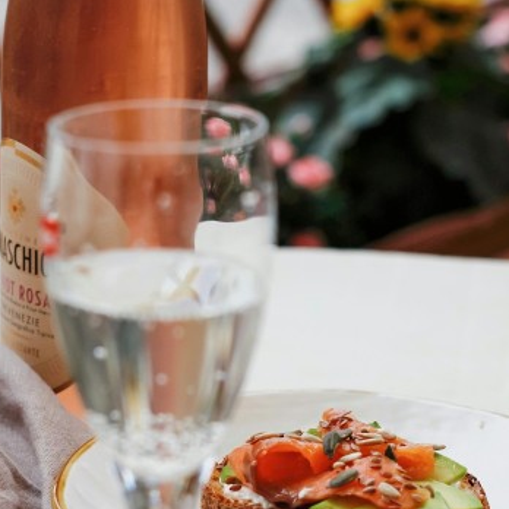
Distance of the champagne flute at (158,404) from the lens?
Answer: about 66.6 cm
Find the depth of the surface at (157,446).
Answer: about 67.8 cm
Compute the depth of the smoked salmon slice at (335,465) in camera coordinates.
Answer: about 83.2 cm
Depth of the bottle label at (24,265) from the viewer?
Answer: about 96.3 cm
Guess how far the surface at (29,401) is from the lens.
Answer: about 95.1 cm
